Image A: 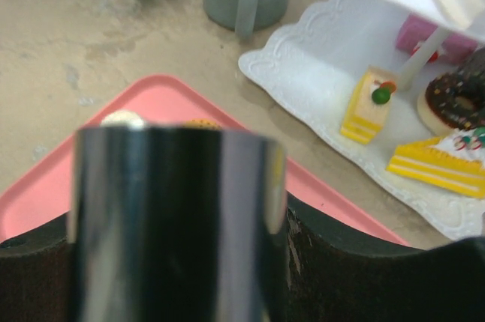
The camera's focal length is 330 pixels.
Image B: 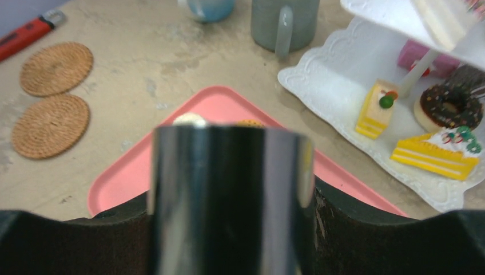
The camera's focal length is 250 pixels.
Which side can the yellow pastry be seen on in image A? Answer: right
